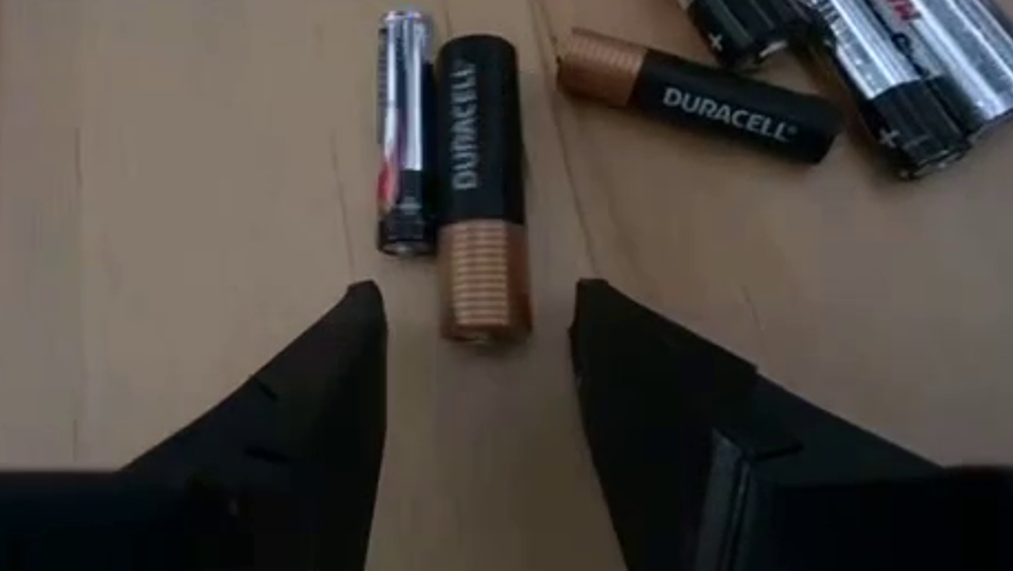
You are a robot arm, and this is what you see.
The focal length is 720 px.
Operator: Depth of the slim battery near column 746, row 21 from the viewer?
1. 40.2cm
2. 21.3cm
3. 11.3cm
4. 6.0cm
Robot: 3
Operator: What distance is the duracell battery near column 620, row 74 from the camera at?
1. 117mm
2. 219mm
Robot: 1
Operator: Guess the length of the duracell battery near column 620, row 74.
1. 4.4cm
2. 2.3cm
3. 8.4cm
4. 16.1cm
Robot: 1
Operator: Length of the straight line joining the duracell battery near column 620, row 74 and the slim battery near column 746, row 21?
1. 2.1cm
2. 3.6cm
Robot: 1
